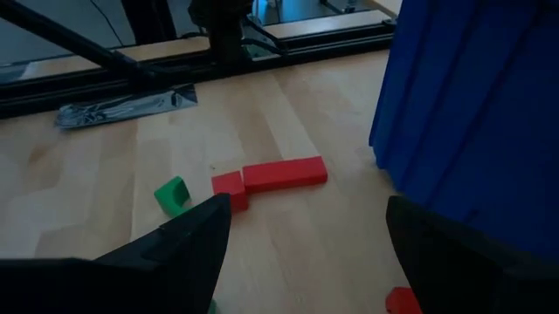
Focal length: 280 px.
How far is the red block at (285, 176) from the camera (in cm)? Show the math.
Physical span ≈ 3.1 cm
Edges: (283, 160), (287, 187)
Span in the image = √((287 - 283)² + (187 - 160)²) = 27 px
Depth = focal length × physical span / span in the image = 280 × 3.1 / 27 = 32.1 cm
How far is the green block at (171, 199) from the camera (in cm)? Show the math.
Physical span ≈ 3.1 cm
Edges: (160, 206), (187, 190)
Span in the image = √((187 - 160)² + (206 - 190)²) = 31 px
Depth = focal length × physical span / span in the image = 280 × 3.1 / 31 = 28.0 cm
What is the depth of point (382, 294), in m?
0.232
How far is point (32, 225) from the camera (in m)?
0.284
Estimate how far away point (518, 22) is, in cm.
14.0
